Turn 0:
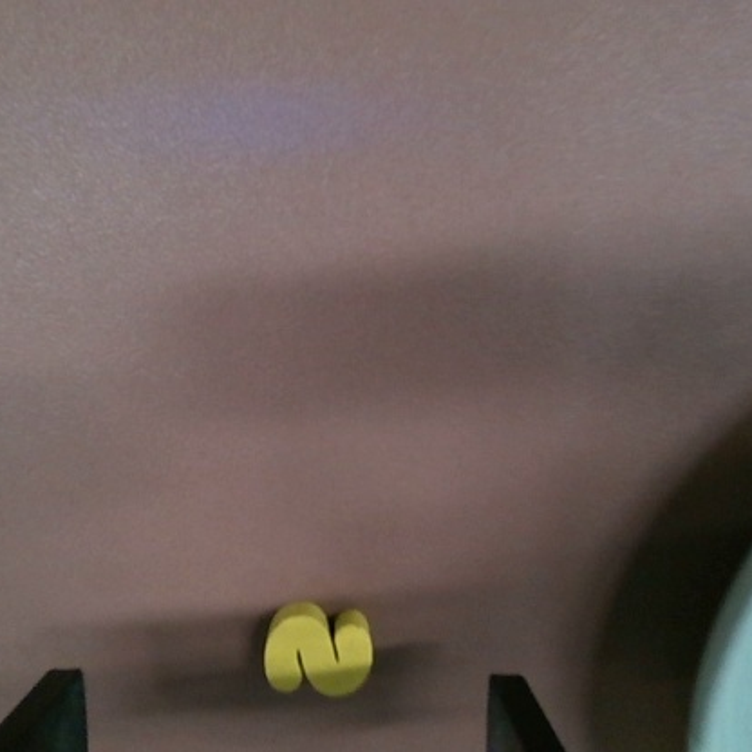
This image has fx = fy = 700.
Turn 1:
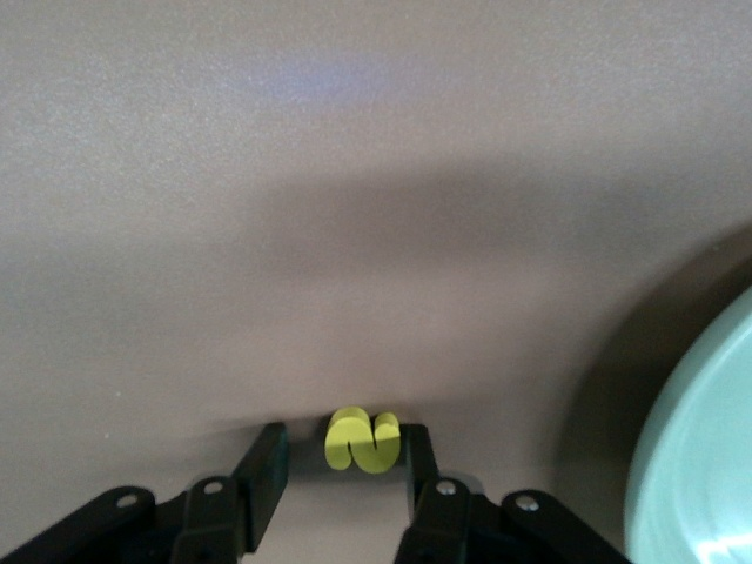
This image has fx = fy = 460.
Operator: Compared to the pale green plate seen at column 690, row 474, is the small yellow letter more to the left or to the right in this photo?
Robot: left
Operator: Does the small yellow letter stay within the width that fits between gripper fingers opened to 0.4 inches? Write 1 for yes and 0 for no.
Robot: 0
